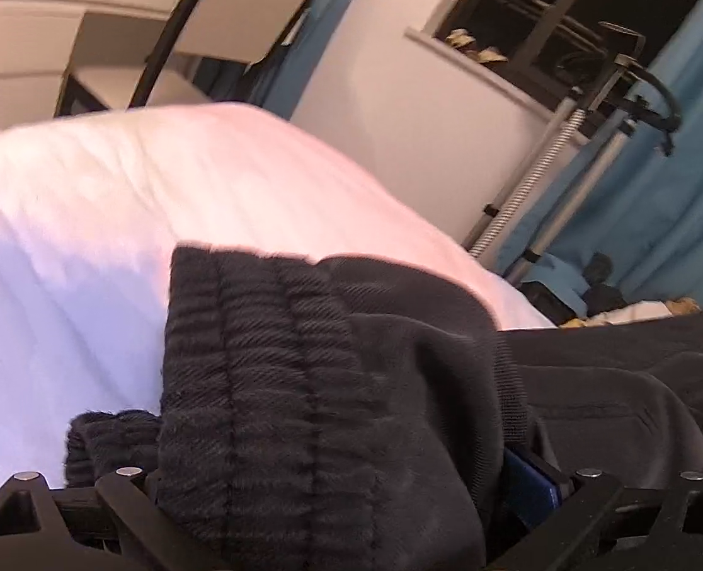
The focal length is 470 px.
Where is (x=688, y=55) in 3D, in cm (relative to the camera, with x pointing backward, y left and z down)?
(-93.6, -91.0, -66.7)

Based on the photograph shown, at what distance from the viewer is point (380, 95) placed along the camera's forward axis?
1562mm

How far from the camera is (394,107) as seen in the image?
61.04 inches

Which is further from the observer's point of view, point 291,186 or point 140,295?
point 291,186

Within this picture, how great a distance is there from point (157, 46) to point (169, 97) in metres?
0.277

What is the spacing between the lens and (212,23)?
2.872ft

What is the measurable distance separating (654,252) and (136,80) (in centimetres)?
155.2

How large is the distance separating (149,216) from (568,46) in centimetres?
151.1

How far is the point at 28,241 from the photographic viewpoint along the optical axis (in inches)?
9.01

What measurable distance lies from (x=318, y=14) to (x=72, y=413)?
164.5 centimetres

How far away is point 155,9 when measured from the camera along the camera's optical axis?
96.2 centimetres

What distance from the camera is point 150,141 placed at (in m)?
0.374

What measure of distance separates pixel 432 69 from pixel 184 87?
0.796 metres

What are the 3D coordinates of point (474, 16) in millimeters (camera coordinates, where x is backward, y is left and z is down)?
(-1440, -424, -965)

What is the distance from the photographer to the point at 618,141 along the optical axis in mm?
933

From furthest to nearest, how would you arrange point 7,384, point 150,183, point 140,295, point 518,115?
point 518,115 → point 150,183 → point 140,295 → point 7,384

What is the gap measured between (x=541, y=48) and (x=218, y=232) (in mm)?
1464

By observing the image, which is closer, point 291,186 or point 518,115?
point 291,186

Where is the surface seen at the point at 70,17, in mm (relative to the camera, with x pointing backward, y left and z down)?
(-788, 622, -615)

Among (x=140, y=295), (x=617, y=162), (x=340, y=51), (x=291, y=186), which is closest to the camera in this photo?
(x=140, y=295)

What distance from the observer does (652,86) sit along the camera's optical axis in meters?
0.919

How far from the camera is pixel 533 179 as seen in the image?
1036 millimetres

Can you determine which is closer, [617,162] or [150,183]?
[150,183]
